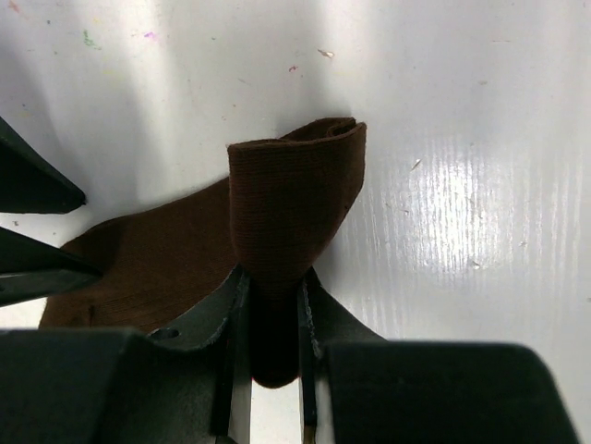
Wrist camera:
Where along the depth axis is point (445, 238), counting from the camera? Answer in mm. The depth of point (445, 238) is 155 millimeters.
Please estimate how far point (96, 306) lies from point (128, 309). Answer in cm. Point (96, 306) and point (128, 309) sit about 1.7 centimeters from each other.
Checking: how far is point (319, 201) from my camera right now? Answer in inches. The estimated depth of point (319, 201) from the camera is 4.6 inches.
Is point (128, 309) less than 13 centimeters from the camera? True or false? False.
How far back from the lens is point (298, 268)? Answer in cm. Along the camera's viewing axis, point (298, 268) is 12.1 centimeters out.
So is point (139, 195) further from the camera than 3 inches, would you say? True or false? True.
